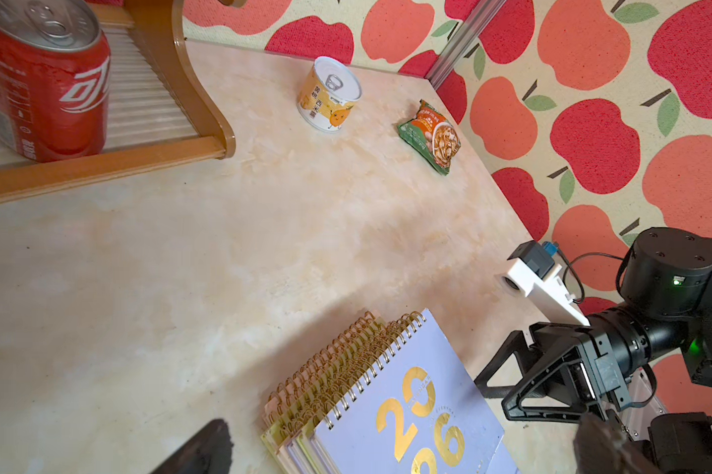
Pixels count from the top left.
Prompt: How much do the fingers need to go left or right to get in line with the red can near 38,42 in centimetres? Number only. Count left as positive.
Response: +20.8

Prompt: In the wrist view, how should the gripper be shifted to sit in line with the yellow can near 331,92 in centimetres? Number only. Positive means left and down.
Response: +8.7, -5.0

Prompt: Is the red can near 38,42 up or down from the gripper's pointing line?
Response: up

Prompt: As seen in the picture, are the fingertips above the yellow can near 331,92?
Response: no

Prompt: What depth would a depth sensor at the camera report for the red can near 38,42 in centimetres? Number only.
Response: 19.6

